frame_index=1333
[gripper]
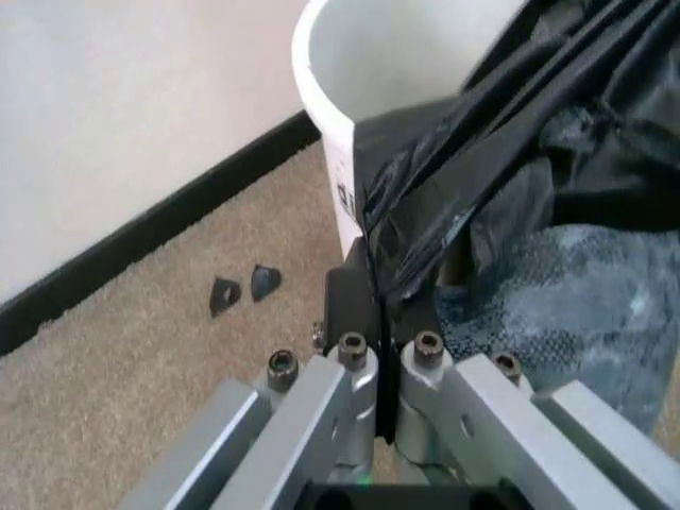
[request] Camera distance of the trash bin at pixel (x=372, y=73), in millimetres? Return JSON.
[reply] {"result_mm": 321}
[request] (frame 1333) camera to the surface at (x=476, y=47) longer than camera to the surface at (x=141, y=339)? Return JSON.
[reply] {"result": false}
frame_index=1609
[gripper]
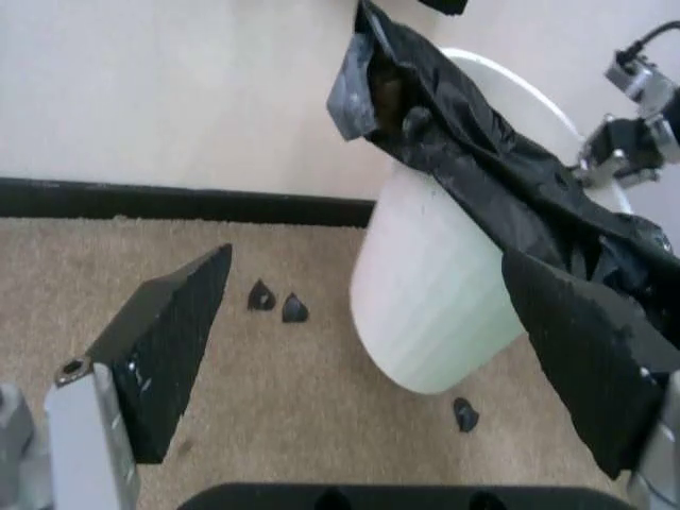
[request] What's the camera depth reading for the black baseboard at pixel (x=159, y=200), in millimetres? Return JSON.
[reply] {"result_mm": 584}
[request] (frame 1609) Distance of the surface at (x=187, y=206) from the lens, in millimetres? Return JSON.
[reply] {"result_mm": 605}
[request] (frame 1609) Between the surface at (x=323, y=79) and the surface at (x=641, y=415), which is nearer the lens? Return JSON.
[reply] {"result": "surface at (x=641, y=415)"}
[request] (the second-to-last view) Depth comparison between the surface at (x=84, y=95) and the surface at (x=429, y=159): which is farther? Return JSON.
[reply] {"result": "surface at (x=84, y=95)"}
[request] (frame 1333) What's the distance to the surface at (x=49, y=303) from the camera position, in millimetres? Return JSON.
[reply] {"result_mm": 478}
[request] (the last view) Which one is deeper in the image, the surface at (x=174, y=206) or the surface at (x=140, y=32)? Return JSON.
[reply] {"result": "surface at (x=174, y=206)"}
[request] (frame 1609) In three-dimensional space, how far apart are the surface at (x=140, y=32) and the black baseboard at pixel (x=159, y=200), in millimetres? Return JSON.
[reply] {"result_mm": 209}
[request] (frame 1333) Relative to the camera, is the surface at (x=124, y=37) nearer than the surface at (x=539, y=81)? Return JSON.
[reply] {"result": false}
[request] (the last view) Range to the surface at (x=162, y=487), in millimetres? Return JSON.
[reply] {"result_mm": 397}
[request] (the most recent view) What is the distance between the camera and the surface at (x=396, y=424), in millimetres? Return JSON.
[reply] {"result_mm": 529}
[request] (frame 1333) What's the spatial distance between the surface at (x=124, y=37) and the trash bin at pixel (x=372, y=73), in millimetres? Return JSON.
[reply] {"result_mm": 305}
